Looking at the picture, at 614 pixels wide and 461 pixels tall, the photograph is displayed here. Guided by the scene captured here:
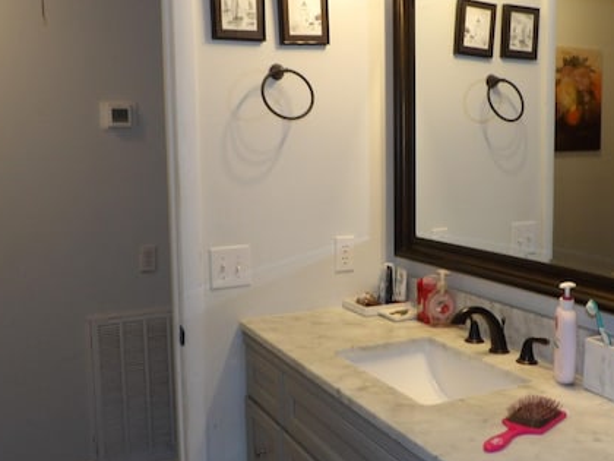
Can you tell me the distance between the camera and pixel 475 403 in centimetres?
142

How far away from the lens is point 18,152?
2851mm

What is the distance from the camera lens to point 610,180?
1546 millimetres

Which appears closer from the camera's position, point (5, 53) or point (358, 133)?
point (358, 133)

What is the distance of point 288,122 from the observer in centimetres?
214

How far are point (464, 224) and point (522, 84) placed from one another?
17.9 inches

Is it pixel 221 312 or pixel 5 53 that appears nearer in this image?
pixel 221 312

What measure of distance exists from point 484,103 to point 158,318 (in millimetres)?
1844

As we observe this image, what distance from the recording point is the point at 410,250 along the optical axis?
225cm

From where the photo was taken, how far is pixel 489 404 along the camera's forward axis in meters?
1.41

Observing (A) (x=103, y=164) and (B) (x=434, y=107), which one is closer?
(B) (x=434, y=107)

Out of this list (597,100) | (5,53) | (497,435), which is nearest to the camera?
(497,435)

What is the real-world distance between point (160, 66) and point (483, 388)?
6.78 ft

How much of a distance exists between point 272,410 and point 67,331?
1.40 m

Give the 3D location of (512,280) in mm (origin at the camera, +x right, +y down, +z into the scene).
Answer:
(547, 132, 1784)

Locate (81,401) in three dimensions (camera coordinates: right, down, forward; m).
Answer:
(-0.99, 0.75, 3.06)

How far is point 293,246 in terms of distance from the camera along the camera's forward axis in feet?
7.20

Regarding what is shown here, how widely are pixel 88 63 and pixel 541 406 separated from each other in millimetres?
2358

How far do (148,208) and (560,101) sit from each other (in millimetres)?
1953

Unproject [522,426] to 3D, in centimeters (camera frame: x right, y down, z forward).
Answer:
(41, 37, 127)

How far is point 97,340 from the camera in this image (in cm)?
304

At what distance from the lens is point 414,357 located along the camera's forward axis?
1897 mm

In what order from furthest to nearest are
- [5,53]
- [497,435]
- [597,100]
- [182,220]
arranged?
[5,53]
[182,220]
[597,100]
[497,435]
